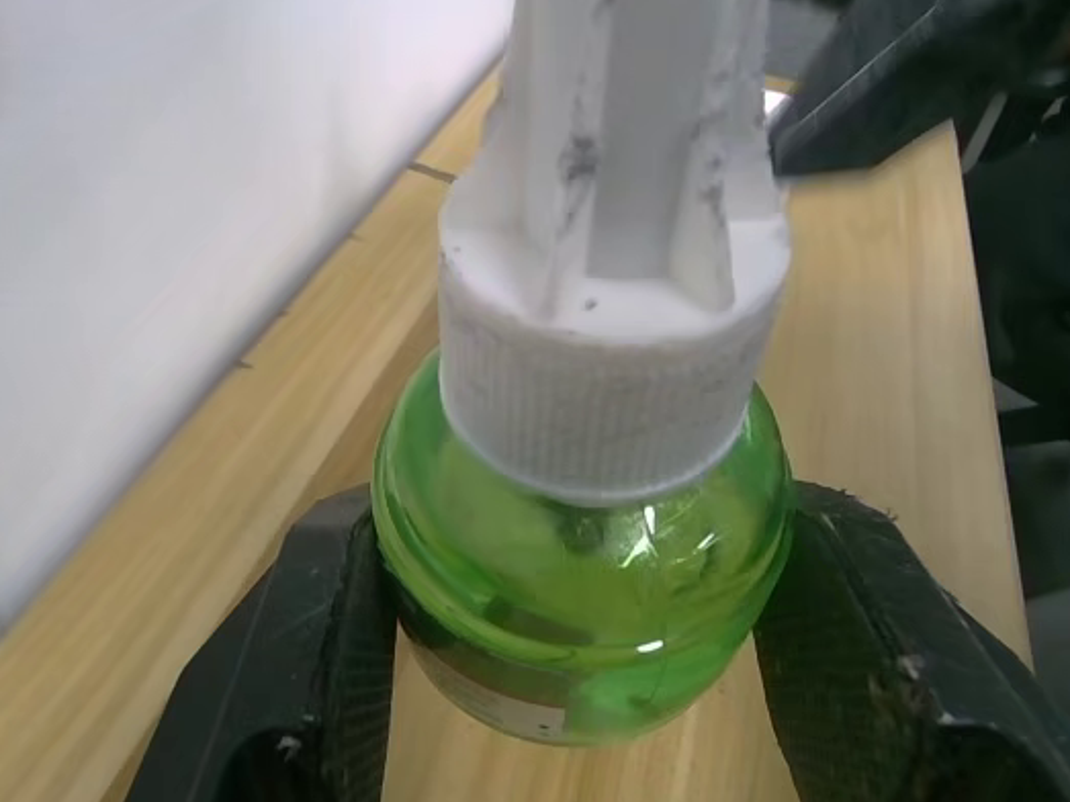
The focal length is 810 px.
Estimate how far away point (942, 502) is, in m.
0.273
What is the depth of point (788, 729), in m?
0.079
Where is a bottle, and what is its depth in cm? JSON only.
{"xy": [582, 502], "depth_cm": 6.2}
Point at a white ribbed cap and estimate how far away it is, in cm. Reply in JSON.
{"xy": [614, 238], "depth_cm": 5.4}
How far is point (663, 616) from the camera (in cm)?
6.8
